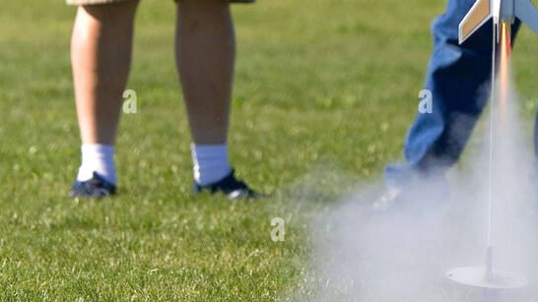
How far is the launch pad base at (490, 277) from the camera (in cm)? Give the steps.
Opposite edges: (449, 271), (524, 286)
Real size ≈ 20.2 cm
Apparent size = sqrt((524 - 449)^2 + (286 - 271)^2) = 76 px
Focal length ≈ 3630 px
Depth = focal length * real size / apparent size = 3630 * 20.2 / 76 = 964.8 cm
